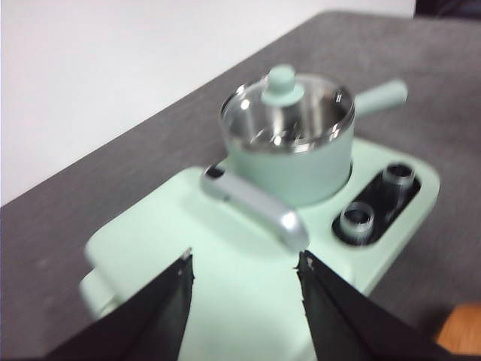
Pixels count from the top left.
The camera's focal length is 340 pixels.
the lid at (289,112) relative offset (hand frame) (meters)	right by 0.05; up by 0.01; forward by 0.29
